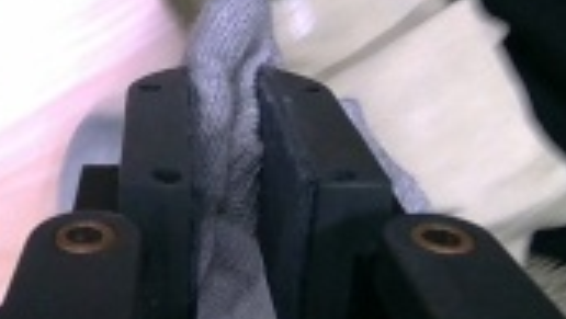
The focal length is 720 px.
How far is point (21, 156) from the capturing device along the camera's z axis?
30.8 cm

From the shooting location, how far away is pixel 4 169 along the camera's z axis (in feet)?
1.007

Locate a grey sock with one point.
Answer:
(231,47)

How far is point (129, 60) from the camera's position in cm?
31.2

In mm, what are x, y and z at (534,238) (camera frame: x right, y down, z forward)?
(96, 30, 296)

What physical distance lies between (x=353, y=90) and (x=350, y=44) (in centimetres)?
2.9

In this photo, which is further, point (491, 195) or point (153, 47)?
point (153, 47)

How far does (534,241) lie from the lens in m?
0.296

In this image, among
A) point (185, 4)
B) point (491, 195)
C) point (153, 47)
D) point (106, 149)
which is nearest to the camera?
point (185, 4)

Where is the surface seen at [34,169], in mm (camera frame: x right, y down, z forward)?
(-111, 5, 308)

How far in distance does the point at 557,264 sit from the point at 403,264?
25.8 cm

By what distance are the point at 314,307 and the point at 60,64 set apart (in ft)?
0.829

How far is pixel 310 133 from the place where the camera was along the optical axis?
0.095 m

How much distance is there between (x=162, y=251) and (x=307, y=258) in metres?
0.017

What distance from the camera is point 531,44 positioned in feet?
0.959

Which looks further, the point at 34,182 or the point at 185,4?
the point at 34,182

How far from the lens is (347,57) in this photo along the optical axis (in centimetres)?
29.0

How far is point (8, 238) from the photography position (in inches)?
12.02
